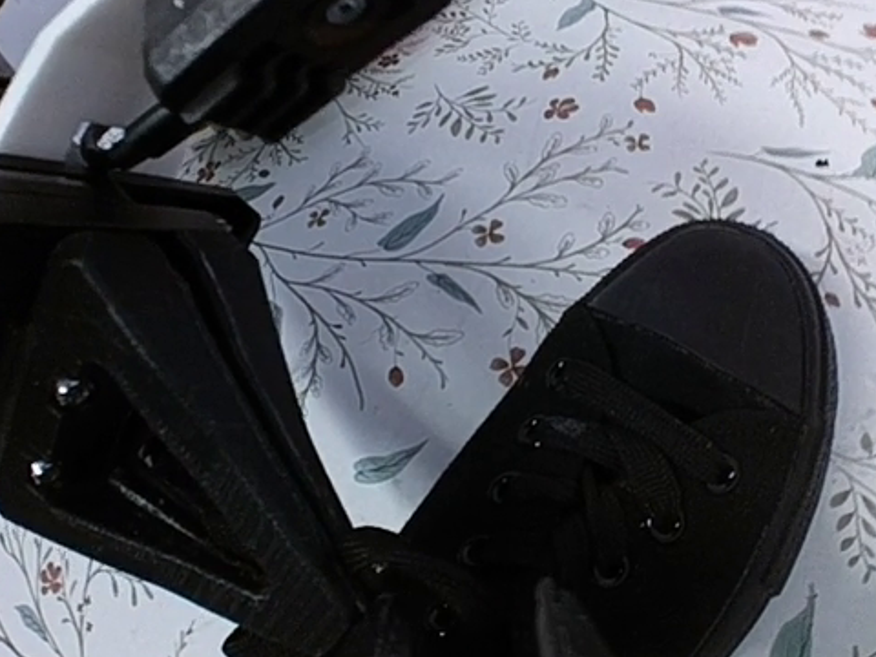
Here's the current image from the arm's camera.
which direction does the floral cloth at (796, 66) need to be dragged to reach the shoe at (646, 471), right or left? Left.
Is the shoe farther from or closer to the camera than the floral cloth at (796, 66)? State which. Closer.
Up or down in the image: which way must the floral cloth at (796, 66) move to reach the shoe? Down.
